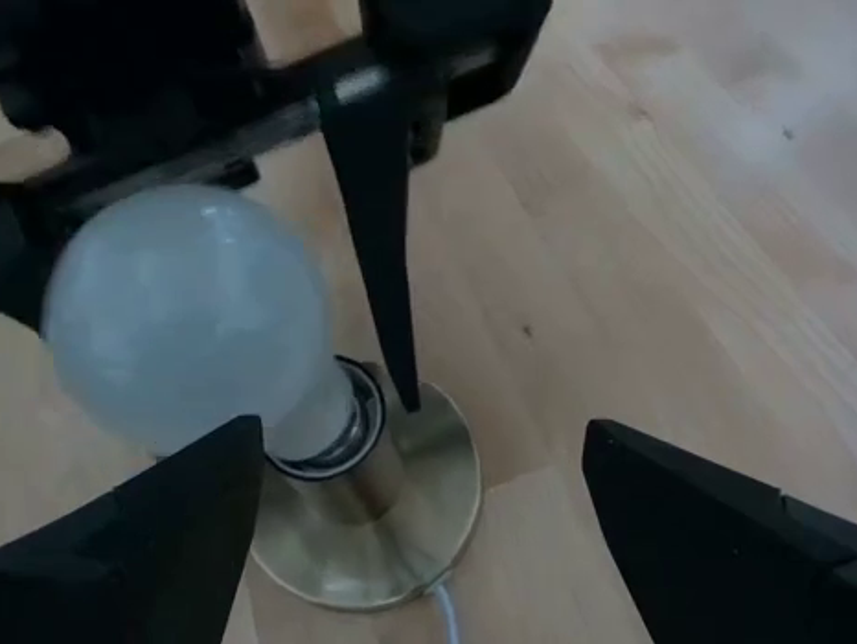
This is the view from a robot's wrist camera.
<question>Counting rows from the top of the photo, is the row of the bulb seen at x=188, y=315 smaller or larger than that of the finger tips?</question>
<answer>The row number is smaller for the bulb seen at x=188, y=315.</answer>
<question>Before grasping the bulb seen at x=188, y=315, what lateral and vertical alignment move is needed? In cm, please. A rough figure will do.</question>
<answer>You'd go 4 cm left and 2 cm up.</answer>
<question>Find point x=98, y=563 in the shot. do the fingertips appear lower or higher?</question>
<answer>The fingertips are higher in the shot.</answer>
